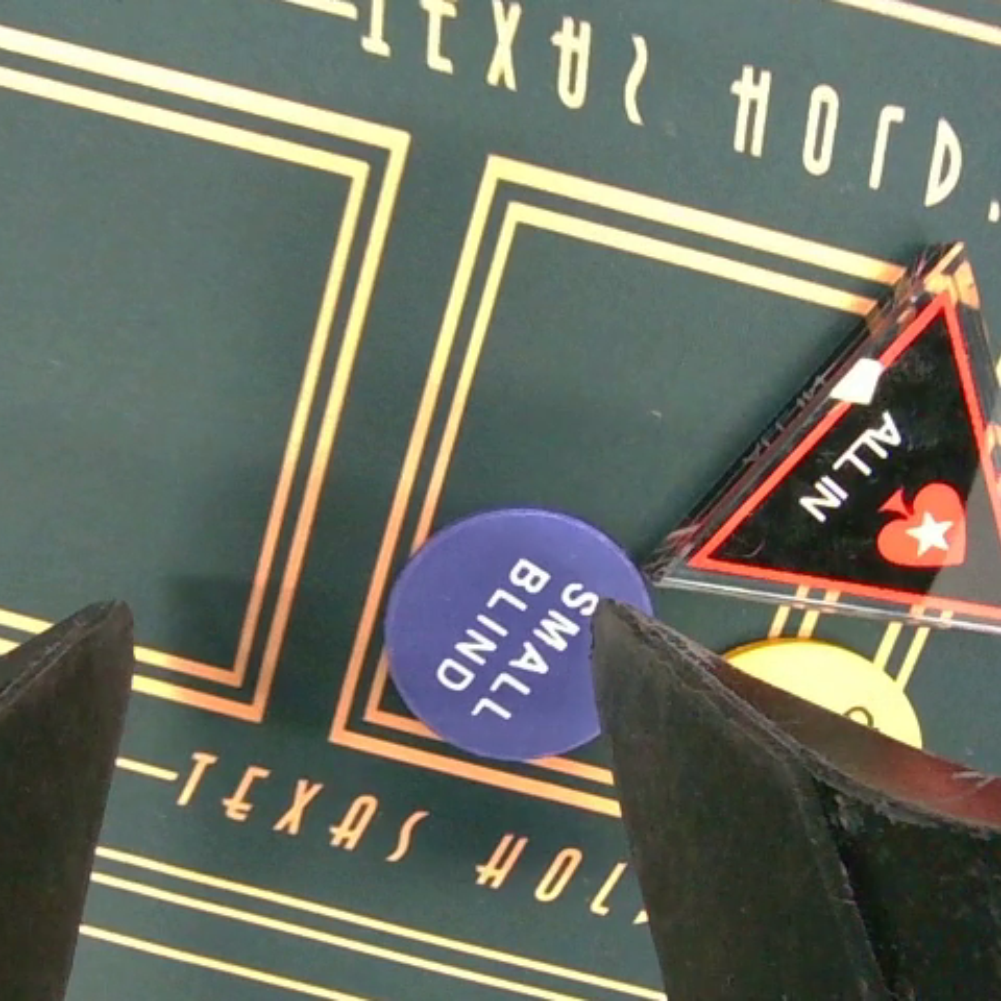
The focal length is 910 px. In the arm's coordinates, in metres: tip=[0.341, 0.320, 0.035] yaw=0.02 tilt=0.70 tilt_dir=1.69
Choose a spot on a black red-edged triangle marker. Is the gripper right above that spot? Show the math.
Black red-edged triangle marker: at (868, 520)
Going straight down, the gripper lands at: (364, 644)
Gap right in the picture ≈ 0.086 m
Gap up in the picture ≈ 0.024 m
Picture right, in the arm's axes = (cos(yaw), sin(yaw)) = (cos(0.02), sin(0.02)) = (1.000, 0.020)
Picture up, in the arm's axes = (-sin(yaw), cos(yaw)) = (-0.020, 1.000)
Move = gap right · picture right + gap up · picture up = 0.086 · (1.000, 0.020) + 0.024 · (-0.020, 1.000) = (0.086, 0.026) m
Goal = tip + move = (0.341, 0.320) + (0.086, 0.026) = (0.427, 0.346) m
Distance to move = √(0.086² + 0.026²) = 0.090 m
Lined up (within 0.02 m)? 0.090 ≥ 0.02, so no
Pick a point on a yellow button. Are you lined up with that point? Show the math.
Yellow button: at (814, 668)
Going straight down, the gripper lands at: (364, 644)
Gap right in the picture ≈ 0.081 m
Gap up in the picture ≈ -0.003 m
Picture right, in the arm's axes = (cos(yaw), sin(yaw)) = (cos(0.02), sin(0.02)) = (1.000, 0.020)
Picture up, in the arm's axes = (-sin(yaw), cos(yaw)) = (-0.020, 1.000)
Move = gap right · picture right + gap up · picture up = 0.081 · (1.000, 0.020) + (-0.003) · (-0.020, 1.000) = (0.081, -0.001) m
Goal = tip + move = (0.341, 0.320) + (0.081, -0.001) = (0.422, 0.319) m
Distance to move = √(0.081² + (-0.001)²) = 0.081 m
Lined up (within 0.02 m)? 0.081 ≥ 0.02, so no
